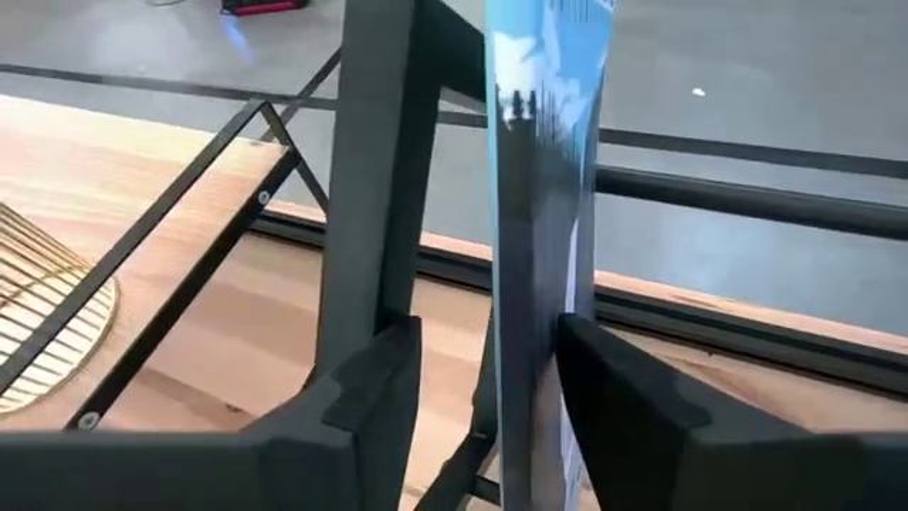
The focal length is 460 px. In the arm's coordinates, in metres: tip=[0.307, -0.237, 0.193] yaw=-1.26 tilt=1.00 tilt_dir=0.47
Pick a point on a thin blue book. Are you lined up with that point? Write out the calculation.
Thin blue book: at (546, 213)
Going straight down, the gripper lands at: (553, 484)
Offset right in the image ≈ 0.014 m
Offset up in the image ≈ 0.009 m
Image right, in the arm's axes = (cos(yaw), sin(yaw)) = (cos(-1.26), sin(-1.26)) = (0.306, -0.952)
Image up, in the arm's axes = (-sin(yaw), cos(yaw)) = (0.952, 0.306)
Move = offset right · image right + offset up · image up = 0.014 · (0.306, -0.952) + 0.009 · (0.952, 0.306) = (0.013, -0.011) m
Target = tip + move = (0.307, -0.237) + (0.013, -0.011) = (0.320, -0.248) m
Length of the move = √(0.013² + (-0.011)²) = 0.017 m
Lined up (within 0.02 m)? 0.017 < 0.02, so yes
